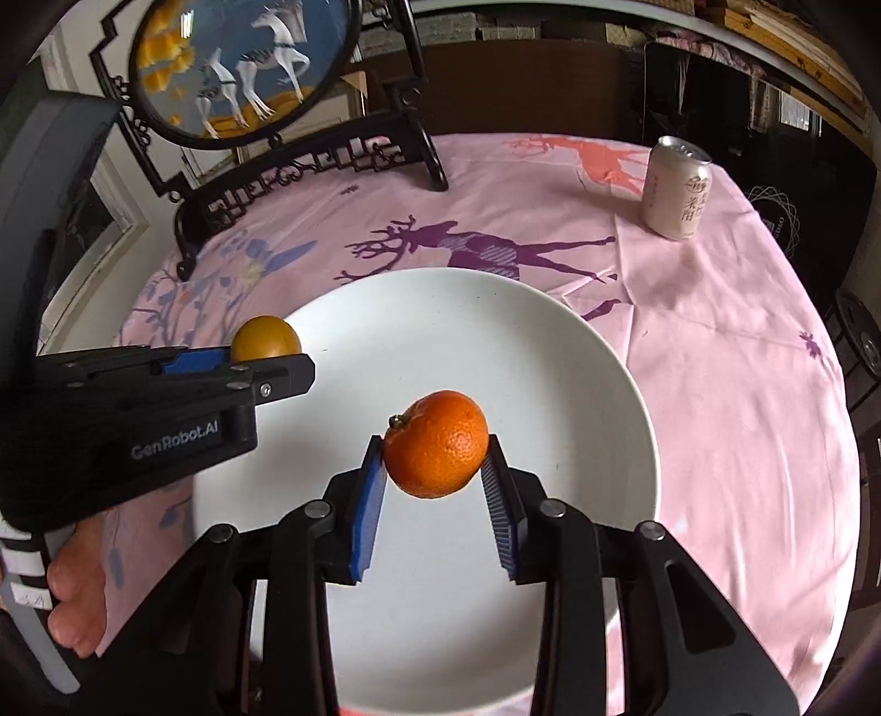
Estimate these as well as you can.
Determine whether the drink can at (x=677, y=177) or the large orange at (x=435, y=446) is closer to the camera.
The large orange, by the look of it.
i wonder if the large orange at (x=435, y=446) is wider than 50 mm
Nope.
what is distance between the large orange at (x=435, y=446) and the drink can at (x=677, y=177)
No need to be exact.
My estimate is 296 mm.
